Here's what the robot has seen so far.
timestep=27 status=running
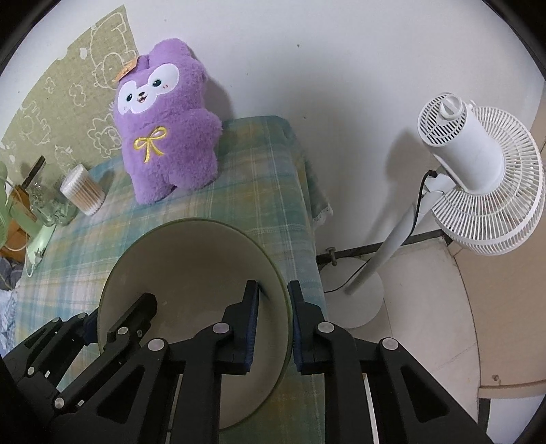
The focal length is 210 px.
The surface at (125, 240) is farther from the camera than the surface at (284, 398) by 3.8 inches.
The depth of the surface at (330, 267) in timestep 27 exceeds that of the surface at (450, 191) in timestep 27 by 23.3 inches.
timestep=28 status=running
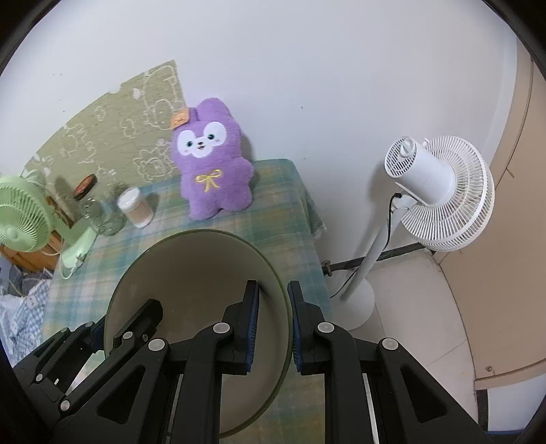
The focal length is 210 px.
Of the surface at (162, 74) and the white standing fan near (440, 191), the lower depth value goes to the surface at (162, 74).
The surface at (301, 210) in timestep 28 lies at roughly 14.3 inches from the camera.
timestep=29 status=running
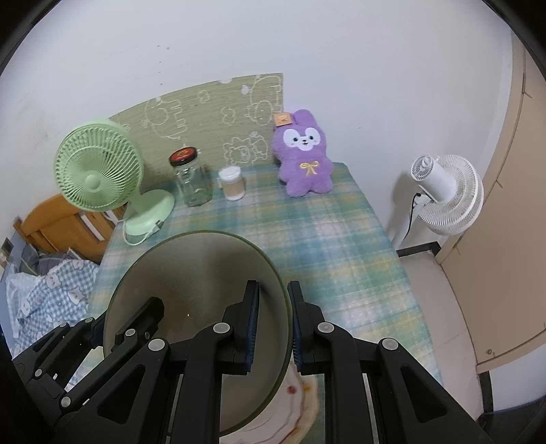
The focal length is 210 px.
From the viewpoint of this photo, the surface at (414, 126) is 20.4 inches away.
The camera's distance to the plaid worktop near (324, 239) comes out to 16.5 inches.
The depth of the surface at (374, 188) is 28.2 inches.
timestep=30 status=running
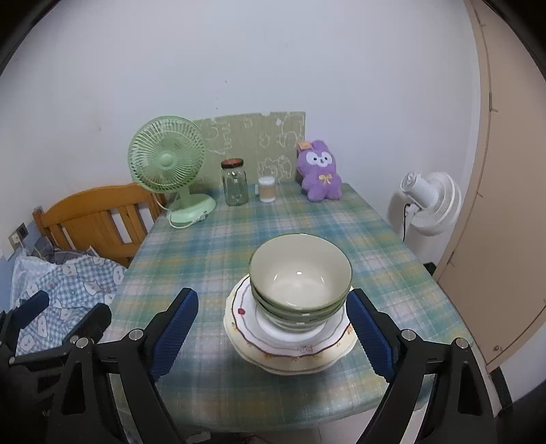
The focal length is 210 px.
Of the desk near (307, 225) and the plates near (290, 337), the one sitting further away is the desk.
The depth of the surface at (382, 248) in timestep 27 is 19.0 inches.
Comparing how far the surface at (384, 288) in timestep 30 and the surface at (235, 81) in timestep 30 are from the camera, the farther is the surface at (235, 81) in timestep 30.
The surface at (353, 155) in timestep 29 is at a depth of 23.9 inches.
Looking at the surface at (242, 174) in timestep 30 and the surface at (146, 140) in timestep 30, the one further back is the surface at (242, 174) in timestep 30.
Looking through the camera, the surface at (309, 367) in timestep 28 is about 2.6 inches away.
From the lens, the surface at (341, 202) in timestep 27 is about 21.6 inches away.
